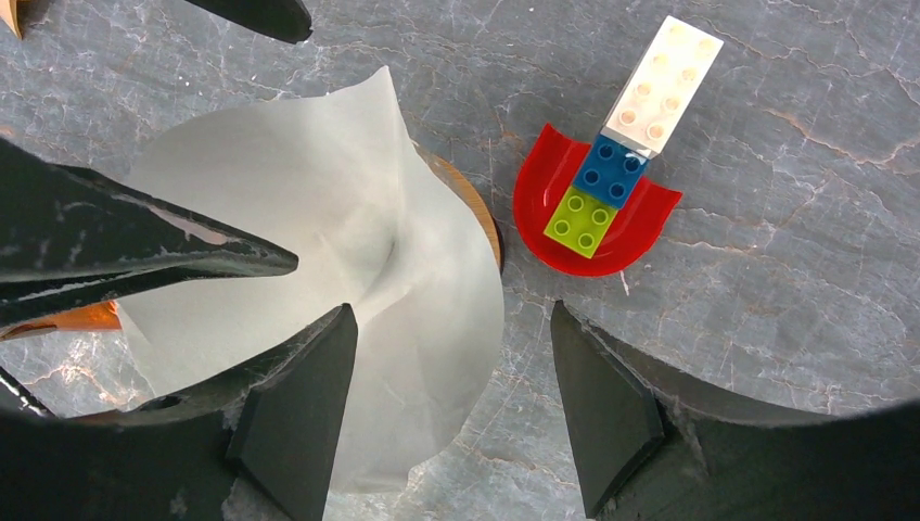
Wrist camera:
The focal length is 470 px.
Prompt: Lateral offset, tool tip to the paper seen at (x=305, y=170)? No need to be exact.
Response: It's 4 cm left.

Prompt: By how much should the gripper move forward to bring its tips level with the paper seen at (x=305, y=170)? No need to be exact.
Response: 2 cm or so.

